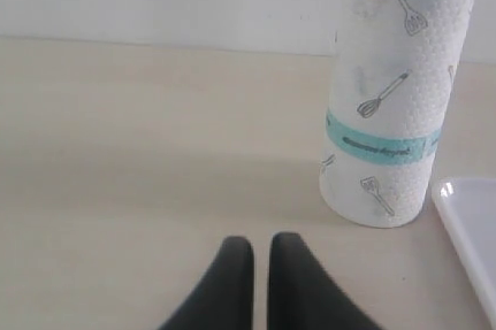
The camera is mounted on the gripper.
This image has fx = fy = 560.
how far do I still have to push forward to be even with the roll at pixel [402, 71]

24.5 cm or so.

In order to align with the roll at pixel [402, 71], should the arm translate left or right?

My answer: right.

